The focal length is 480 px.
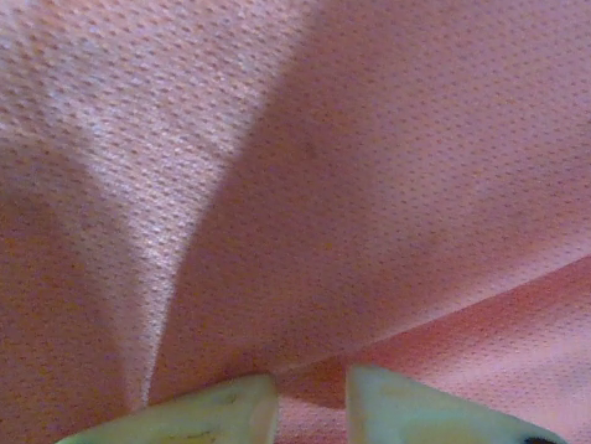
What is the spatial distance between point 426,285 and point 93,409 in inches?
2.48

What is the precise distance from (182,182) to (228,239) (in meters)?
0.012

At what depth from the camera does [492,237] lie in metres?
0.091

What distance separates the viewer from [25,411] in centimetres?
7.8

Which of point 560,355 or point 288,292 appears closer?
point 288,292

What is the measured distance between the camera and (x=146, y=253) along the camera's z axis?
0.075 m

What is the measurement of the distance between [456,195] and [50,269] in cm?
6.7

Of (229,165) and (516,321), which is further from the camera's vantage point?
(516,321)

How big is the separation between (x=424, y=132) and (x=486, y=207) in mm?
20

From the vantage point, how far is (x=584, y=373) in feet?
0.368

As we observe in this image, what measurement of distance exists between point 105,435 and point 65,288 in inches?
0.87

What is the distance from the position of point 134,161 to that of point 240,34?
0.077 feet

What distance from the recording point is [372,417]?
0.232ft

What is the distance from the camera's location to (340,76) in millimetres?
73

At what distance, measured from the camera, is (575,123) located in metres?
0.086

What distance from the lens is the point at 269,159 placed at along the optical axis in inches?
2.95

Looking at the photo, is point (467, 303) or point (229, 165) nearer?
point (229, 165)

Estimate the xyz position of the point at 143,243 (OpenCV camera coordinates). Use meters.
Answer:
(-0.023, 0.003, 0.074)

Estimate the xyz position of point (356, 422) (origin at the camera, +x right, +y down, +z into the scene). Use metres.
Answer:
(0.010, 0.032, 0.078)

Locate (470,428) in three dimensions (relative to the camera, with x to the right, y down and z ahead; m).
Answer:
(0.025, 0.030, 0.070)

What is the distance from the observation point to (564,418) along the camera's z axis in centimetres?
11.8
